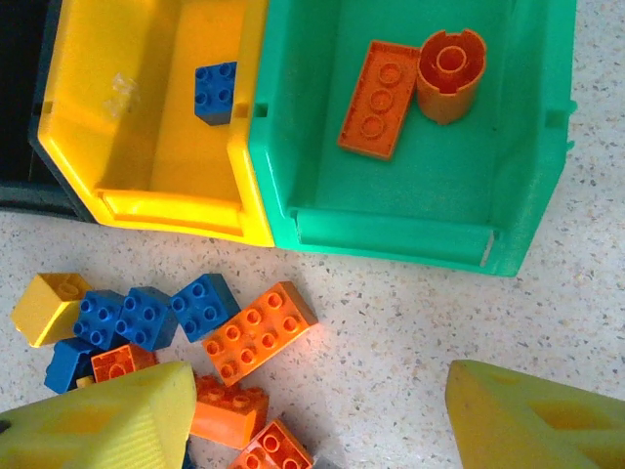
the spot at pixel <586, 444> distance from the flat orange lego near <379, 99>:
19.5 centimeters
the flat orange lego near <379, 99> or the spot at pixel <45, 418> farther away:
the flat orange lego near <379, 99>
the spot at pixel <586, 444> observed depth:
5.7 centimeters
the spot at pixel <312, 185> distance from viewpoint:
22.3 centimeters
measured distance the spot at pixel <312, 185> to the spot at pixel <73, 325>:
18.4 centimeters
